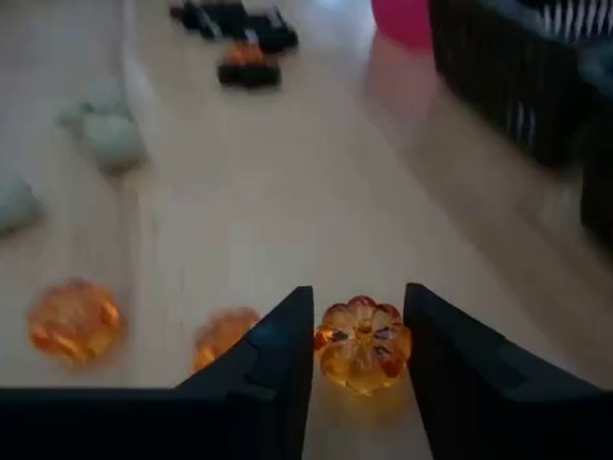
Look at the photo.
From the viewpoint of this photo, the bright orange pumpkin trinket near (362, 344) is 9.4 cm away.
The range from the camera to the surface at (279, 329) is 7.8 cm.
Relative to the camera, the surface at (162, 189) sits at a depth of 17.5 cm.
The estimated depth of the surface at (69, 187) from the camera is 18.3 cm.
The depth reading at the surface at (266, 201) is 16.4 cm.
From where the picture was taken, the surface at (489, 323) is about 11.8 cm away.
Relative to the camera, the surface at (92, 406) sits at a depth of 3.6 cm.
